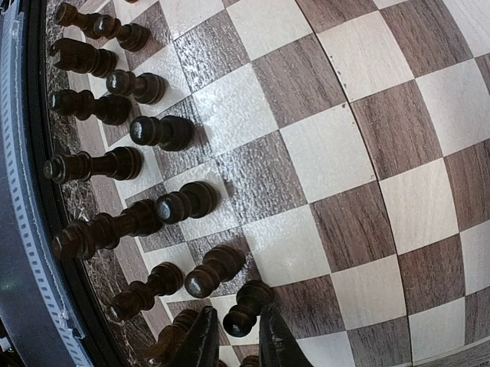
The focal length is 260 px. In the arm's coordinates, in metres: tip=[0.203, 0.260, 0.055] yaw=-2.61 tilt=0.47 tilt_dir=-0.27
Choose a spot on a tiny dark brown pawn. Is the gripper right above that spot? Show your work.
Tiny dark brown pawn: pixel (223, 261)
Spot straight below the gripper: (238, 317)
Gap right in the picture ≈ -0.010 m
Gap up in the picture ≈ 0.019 m
Picture right, in the arm's axes = (cos(yaw), sin(yaw)) = (cos(-2.61), sin(-2.61)) = (-0.862, -0.507)
Picture up, in the arm's axes = (-sin(yaw), cos(yaw)) = (0.507, -0.862)
Move = gap right × picture right + gap up × picture up = -0.010 × (-0.862, -0.507) + 0.019 × (0.507, -0.862) = (0.018, -0.011) m
Target = tip + move = (0.203, 0.260) + (0.018, -0.011) = (0.221, 0.249) m
Length of the move = √(0.018² + (-0.011)²) = 0.021 m
Lined up (within 0.02 m)? 0.021 ≥ 0.02, so no
